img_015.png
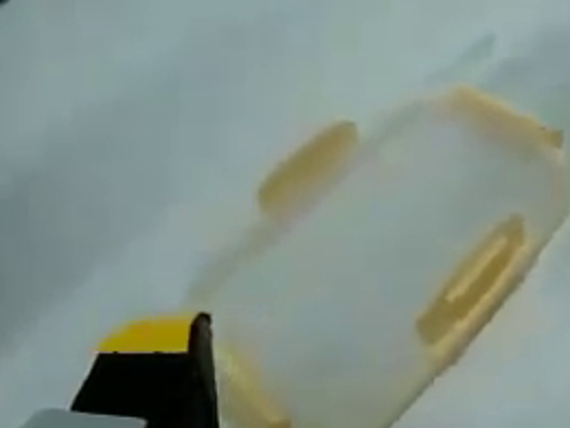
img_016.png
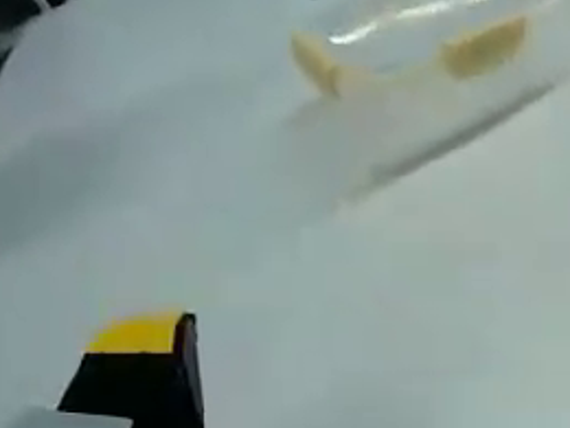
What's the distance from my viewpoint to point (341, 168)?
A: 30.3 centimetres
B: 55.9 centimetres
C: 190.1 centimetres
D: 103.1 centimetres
A: 30.3 centimetres
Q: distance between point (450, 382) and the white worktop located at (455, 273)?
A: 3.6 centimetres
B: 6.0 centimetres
B: 6.0 centimetres
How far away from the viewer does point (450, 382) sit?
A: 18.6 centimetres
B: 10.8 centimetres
A: 18.6 centimetres
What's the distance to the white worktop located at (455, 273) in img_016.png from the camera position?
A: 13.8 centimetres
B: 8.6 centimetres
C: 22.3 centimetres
C: 22.3 centimetres
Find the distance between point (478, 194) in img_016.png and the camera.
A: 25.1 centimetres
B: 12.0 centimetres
A: 25.1 centimetres
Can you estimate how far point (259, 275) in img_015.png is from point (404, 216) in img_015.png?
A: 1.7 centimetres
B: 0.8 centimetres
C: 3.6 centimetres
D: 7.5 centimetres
D: 7.5 centimetres
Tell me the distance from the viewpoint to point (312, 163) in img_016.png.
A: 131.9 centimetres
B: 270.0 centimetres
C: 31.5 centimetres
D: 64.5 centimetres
C: 31.5 centimetres
